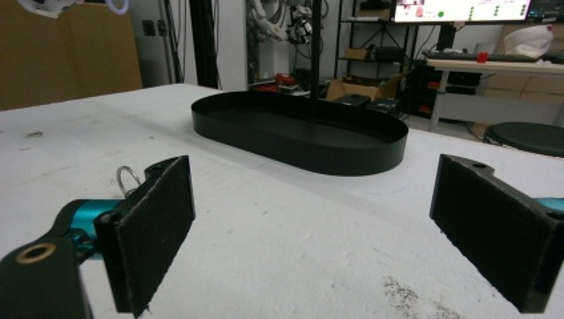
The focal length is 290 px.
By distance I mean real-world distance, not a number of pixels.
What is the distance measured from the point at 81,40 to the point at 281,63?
1974 mm

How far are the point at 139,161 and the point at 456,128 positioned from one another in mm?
2668

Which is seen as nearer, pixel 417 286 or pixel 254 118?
pixel 417 286

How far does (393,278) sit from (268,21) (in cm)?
292.0

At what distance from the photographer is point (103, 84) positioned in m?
1.854

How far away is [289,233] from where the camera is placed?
0.657 ft

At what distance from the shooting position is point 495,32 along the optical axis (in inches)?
92.03

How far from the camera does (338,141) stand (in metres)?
0.358

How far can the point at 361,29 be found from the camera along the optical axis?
306.8 cm

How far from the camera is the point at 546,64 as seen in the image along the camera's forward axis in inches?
44.16

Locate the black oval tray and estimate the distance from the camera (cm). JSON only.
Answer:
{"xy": [299, 130], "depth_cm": 39.1}

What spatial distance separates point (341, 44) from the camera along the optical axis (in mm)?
3219

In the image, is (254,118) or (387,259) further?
(254,118)

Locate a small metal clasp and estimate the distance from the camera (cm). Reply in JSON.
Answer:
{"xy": [127, 178], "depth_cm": 27.0}

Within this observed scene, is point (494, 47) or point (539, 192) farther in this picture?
point (494, 47)

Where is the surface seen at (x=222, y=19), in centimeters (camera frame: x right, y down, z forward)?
(-43.8, -103.6, 213.2)

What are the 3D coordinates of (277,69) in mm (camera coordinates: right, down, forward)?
(-51, -988, 3198)

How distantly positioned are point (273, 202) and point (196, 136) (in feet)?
0.607

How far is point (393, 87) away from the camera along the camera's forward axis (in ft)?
7.978
